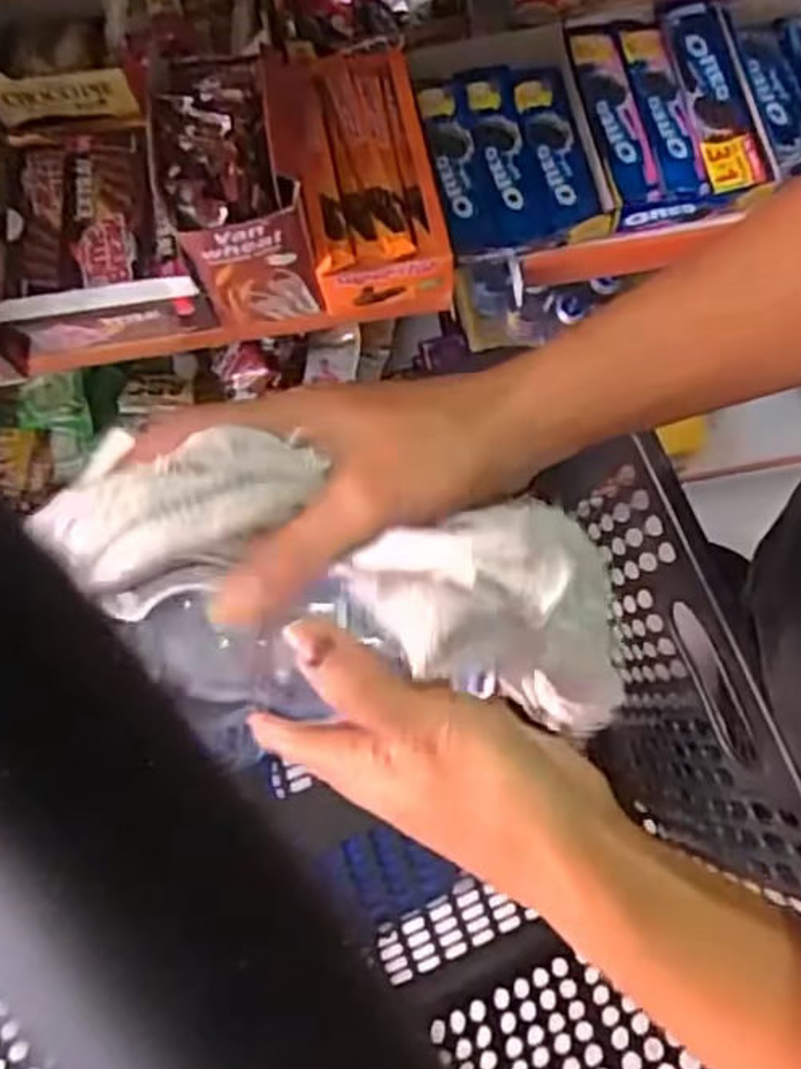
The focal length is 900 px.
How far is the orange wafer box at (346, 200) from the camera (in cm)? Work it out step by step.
Edges: (326, 54), (390, 316)
True span ~ 22.4 cm
Apparent span = sqrt((390 - 326)**2 + (316 - 54)**2) = 270 px
Distance from the camera = focal length * true span / apparent span = 900 * 22.4 / 270 = 74.7 cm
